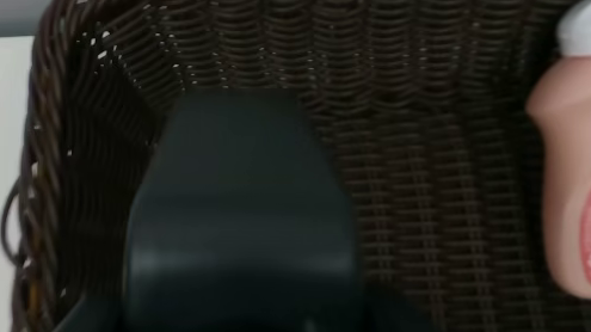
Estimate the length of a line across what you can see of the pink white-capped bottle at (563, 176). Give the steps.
True size ≈ 10.0 cm
Edges: (563, 19), (563, 288)
Size in the image = 288 - 19 = 269 px
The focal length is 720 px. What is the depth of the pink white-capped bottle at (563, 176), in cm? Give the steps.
Depth = focal length · true size / size in the image = 720 · 10.0 / 269 = 26.8 cm
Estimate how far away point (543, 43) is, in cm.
30.3
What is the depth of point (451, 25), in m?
0.293
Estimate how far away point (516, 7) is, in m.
0.284
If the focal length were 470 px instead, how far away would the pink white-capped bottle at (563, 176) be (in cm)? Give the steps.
Depth = focal length · true size / size in the image = 470 · 10.0 / 269 = 17.5 cm
